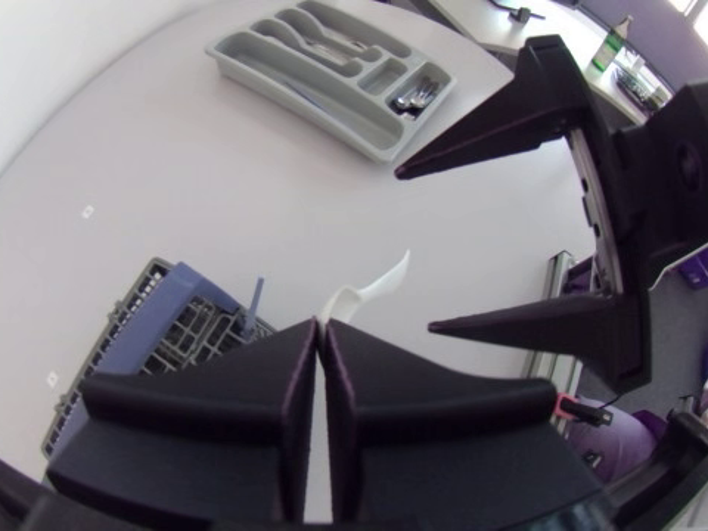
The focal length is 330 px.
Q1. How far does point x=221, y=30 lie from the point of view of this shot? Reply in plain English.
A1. I'd estimate 0.526 meters.

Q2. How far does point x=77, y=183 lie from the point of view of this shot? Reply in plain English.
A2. I'd estimate 0.359 meters.

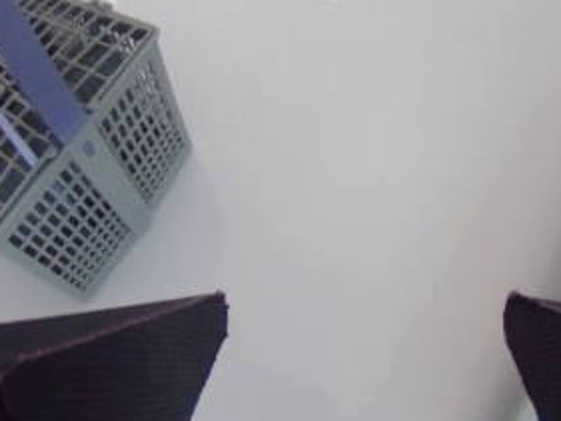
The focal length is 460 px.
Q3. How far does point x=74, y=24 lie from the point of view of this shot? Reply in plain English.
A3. I'd estimate 0.247 meters.

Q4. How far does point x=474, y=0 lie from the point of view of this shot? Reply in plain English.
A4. I'd estimate 0.400 meters.

